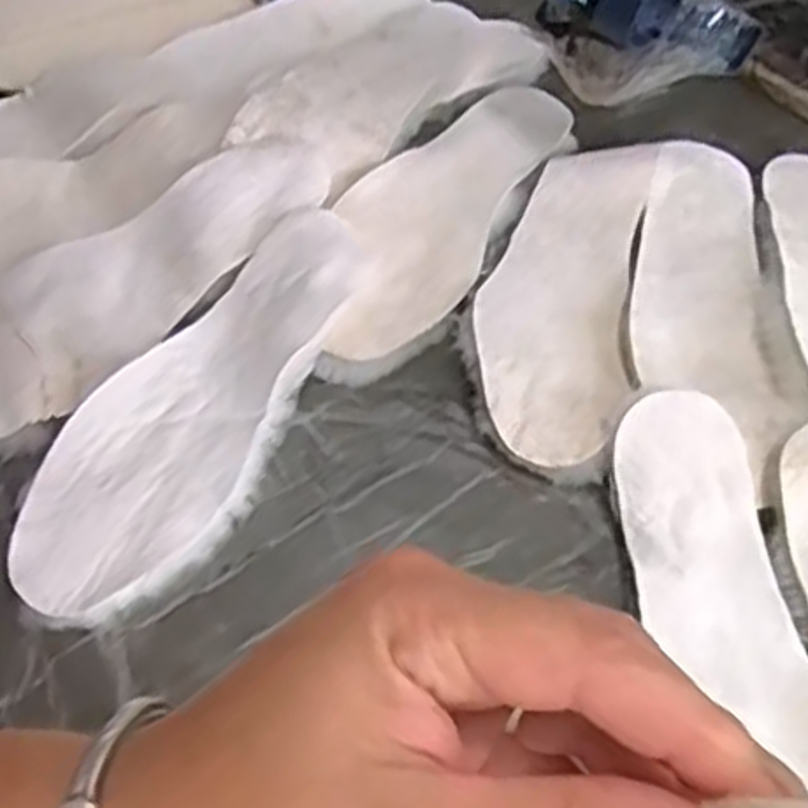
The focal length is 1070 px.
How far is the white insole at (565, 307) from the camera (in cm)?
63.3
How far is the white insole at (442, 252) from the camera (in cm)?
67.9
